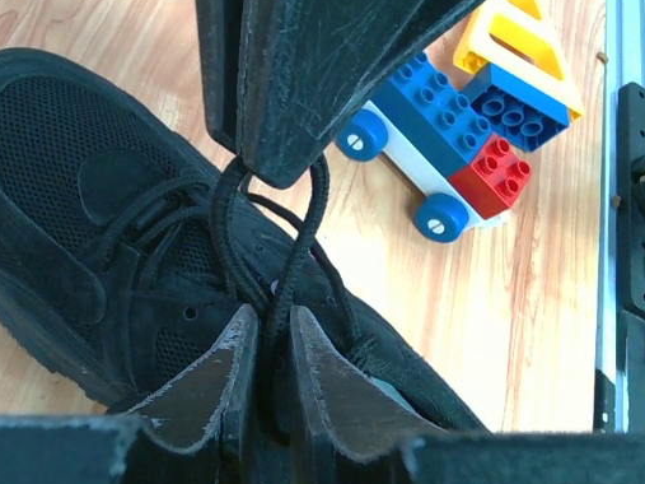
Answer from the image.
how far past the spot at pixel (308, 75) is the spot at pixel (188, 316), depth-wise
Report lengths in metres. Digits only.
0.070

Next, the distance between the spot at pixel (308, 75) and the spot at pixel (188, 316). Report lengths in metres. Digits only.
0.093

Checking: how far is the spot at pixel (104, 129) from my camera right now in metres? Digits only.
0.180

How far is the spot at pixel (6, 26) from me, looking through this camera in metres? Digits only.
0.243

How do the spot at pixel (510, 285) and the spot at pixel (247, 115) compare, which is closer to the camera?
spot at pixel (247, 115)

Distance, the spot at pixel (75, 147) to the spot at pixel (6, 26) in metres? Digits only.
0.119

